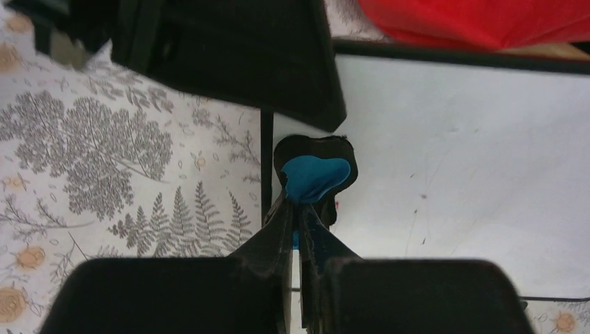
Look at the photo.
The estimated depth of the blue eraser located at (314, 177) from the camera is one hundred twenty-seven millimetres.
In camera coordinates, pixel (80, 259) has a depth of two hundred fifty-six millimetres.
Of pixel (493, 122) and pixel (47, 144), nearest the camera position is pixel (493, 122).
